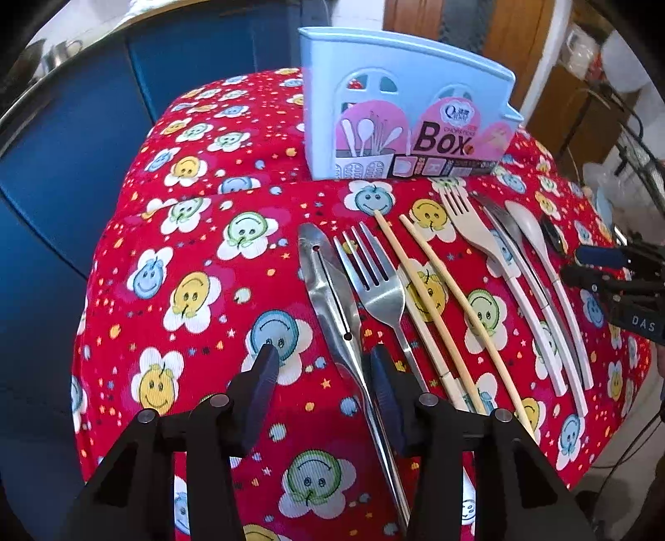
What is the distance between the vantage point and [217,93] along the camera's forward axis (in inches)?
10.92

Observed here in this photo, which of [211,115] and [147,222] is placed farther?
[211,115]

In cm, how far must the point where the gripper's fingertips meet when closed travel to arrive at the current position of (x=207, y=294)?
7.4

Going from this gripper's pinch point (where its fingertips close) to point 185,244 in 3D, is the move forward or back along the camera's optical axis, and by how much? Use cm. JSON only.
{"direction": "forward", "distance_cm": 2.1}

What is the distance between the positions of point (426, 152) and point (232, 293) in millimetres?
166

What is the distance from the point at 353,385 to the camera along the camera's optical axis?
114 millimetres

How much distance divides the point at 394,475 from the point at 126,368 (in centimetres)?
15.6

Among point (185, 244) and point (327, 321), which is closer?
point (327, 321)

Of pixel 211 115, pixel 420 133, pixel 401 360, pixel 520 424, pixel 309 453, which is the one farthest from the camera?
pixel 211 115

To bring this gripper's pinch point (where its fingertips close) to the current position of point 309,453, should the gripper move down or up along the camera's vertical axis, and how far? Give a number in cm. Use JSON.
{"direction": "down", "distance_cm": 4.4}

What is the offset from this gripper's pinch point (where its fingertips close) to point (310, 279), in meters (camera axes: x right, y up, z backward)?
(-0.008, 0.038, -0.007)

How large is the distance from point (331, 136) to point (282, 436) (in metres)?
0.17

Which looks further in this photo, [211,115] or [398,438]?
[211,115]

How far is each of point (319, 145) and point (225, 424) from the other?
0.17m

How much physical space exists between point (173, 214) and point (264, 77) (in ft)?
1.01

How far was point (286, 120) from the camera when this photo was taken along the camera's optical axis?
22.2cm

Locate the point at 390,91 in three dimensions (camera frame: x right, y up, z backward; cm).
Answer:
(3.8, 11.5, -11.8)

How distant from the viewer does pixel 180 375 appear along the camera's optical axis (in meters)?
0.12

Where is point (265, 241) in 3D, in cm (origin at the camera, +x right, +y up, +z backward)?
(-3.7, 2.6, -15.1)

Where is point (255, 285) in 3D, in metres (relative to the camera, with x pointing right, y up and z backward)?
(-0.039, 0.000, -0.138)

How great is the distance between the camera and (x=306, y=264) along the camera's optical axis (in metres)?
0.14

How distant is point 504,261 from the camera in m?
0.14

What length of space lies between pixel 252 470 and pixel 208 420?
2.21 inches

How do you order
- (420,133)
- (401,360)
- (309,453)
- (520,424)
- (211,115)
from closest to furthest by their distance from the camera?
(520,424), (309,453), (401,360), (420,133), (211,115)

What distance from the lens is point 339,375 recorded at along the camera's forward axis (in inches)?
4.69

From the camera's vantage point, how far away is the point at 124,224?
0.16m

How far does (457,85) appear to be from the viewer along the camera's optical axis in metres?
0.11
